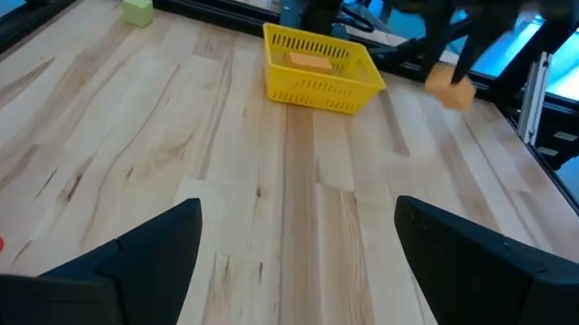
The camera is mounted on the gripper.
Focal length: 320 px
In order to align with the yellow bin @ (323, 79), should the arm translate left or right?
right
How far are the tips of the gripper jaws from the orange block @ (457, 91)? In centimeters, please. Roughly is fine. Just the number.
35
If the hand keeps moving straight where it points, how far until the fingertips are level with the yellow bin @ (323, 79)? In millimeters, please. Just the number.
300
